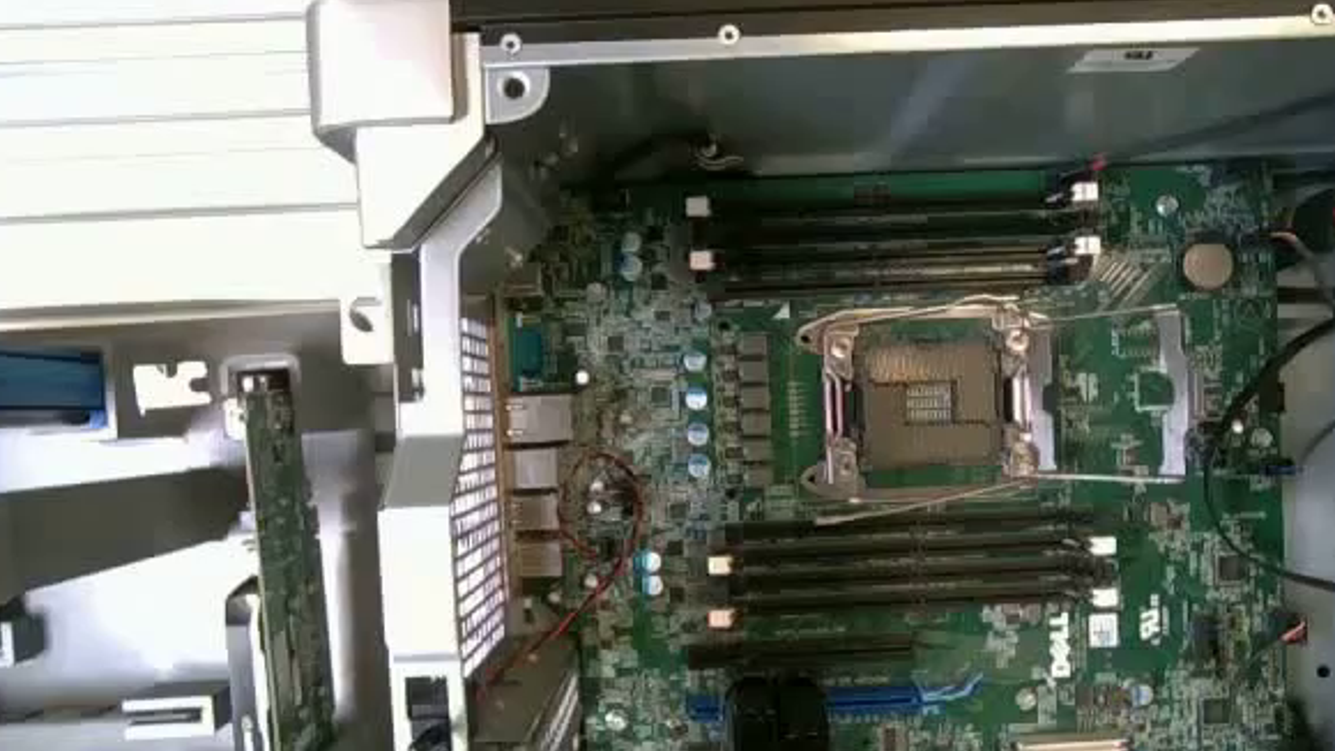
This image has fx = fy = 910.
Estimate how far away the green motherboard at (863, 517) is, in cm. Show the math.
Physical span: about 25.5 cm
Edges: (564, 525), (1204, 510)
Span in pixels = sqrt((1204 - 564)^2 + (525 - 510)^2) = 640 px
Distance from the camera = focal length * physical span / span in pixels = 910 * 25.5 / 640 = 36.3 cm
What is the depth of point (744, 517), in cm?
36.0
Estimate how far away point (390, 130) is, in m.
0.210
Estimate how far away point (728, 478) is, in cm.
35.9
